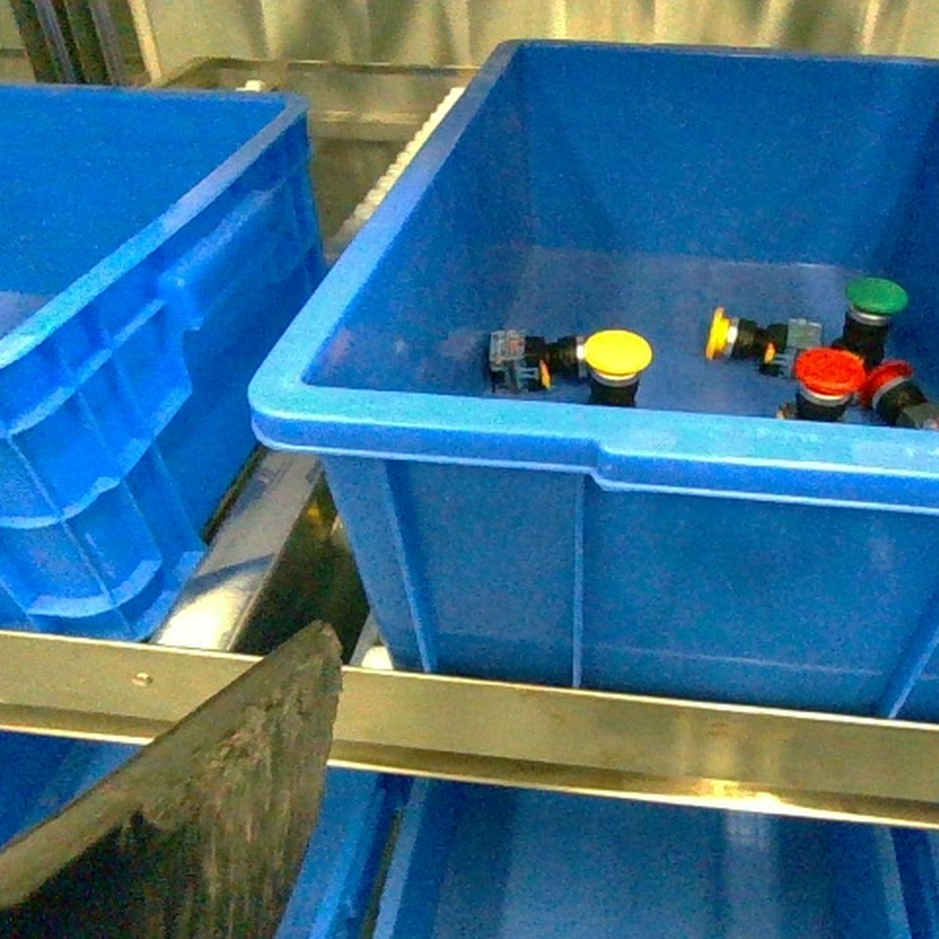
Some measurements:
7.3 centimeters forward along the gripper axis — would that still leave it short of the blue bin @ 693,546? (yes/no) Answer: yes
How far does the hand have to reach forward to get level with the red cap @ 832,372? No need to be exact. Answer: Around 38 centimeters forward.
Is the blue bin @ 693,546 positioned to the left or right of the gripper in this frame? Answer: Right for the blue bin @ 693,546.
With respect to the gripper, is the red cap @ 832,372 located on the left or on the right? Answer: Confirmed: right.
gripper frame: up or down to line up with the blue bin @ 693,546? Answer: You'd move down.
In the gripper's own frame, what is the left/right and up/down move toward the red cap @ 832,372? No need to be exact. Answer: It's 15 centimeters right and 11 centimeters down.
